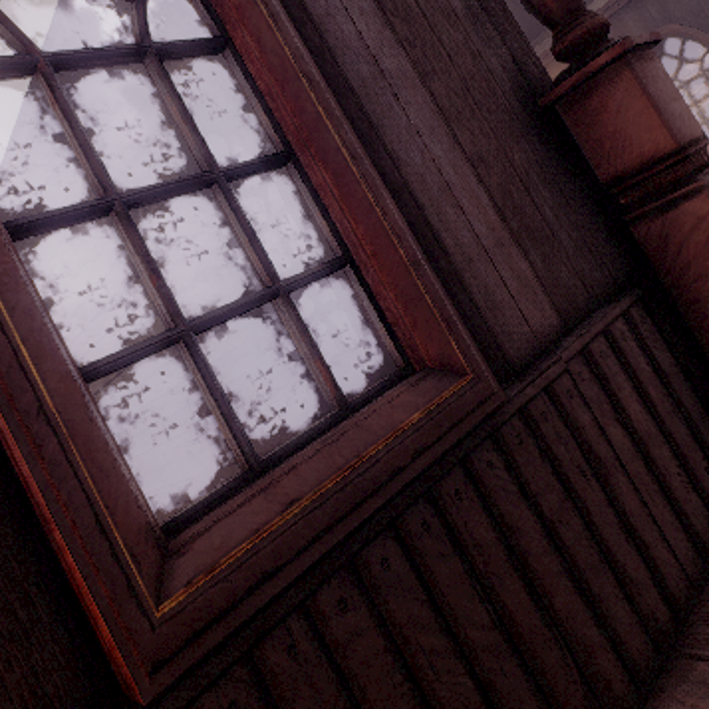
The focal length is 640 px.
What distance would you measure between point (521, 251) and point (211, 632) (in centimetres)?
165

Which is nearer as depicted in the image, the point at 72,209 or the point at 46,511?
the point at 46,511

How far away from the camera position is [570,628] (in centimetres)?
177

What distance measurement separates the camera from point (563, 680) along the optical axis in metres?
1.69

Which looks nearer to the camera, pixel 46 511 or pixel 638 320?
pixel 46 511

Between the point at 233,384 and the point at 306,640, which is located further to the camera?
the point at 233,384

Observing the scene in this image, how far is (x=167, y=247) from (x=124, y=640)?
4372 millimetres

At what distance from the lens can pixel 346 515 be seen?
137 cm

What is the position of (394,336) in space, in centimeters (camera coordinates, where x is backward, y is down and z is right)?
(-176, -5, 9)

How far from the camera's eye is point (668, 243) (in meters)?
2.58

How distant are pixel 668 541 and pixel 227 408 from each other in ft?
5.06

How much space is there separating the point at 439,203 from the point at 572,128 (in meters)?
0.87

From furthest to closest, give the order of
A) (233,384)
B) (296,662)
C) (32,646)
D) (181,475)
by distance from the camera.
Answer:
(181,475) > (233,384) > (296,662) > (32,646)

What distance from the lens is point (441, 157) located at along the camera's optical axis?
7.12 feet

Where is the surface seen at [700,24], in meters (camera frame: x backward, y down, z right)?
(-10.85, -5.27, 5.36)

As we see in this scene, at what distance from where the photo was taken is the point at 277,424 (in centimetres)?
496

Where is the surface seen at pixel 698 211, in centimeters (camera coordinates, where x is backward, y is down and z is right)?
(-248, -52, 120)

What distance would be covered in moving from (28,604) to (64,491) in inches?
7.6

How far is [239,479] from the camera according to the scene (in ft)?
4.37

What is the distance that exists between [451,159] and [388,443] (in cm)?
114

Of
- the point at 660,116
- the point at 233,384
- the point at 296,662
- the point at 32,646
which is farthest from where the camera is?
the point at 233,384

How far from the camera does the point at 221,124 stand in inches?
157

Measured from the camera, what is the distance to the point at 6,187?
5489 millimetres
